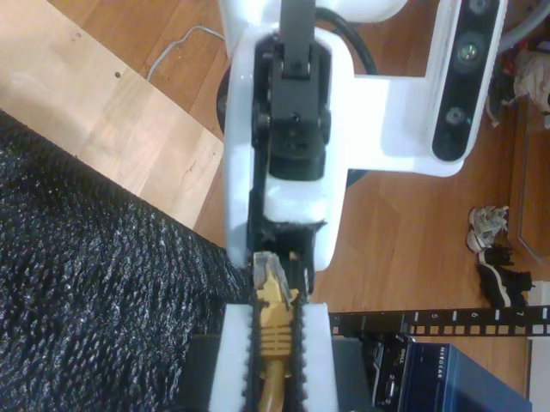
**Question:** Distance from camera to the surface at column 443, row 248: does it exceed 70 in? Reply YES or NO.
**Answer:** YES

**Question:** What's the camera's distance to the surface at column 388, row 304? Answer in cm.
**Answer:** Estimated at 255.4 cm.

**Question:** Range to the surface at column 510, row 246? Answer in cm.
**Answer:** The depth is 351.2 cm.

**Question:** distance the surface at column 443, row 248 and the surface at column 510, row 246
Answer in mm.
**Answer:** It's about 782 mm.

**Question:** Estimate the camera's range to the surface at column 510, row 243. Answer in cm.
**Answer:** I'd say 351.2 cm.

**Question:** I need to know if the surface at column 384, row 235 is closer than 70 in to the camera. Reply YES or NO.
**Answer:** NO

